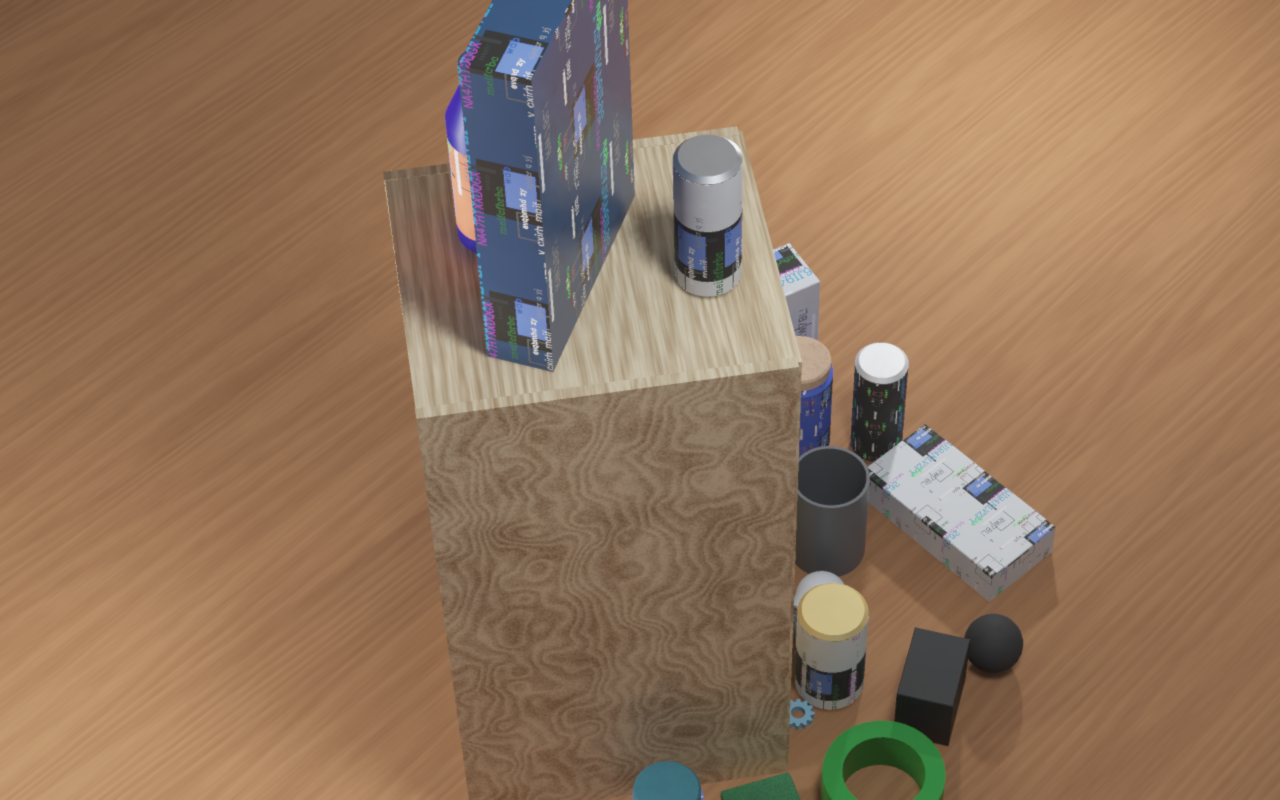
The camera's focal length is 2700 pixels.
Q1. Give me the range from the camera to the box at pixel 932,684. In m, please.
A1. 2.50 m.

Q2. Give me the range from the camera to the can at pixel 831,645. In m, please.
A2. 2.48 m.

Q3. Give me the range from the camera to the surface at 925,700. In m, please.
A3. 2.49 m.

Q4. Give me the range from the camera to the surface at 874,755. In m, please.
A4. 2.51 m.

